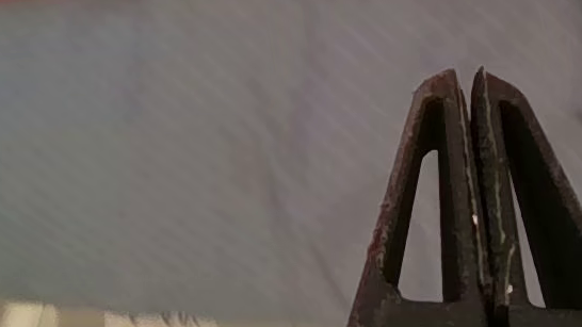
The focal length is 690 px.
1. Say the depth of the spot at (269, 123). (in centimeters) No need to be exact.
25cm.
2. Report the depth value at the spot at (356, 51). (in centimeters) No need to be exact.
24cm.
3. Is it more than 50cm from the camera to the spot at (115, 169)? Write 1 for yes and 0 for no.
0
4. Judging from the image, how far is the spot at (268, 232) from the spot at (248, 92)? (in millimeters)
54mm.
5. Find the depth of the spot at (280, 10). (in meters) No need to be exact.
0.25m.
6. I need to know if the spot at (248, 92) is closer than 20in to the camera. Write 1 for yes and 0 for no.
1
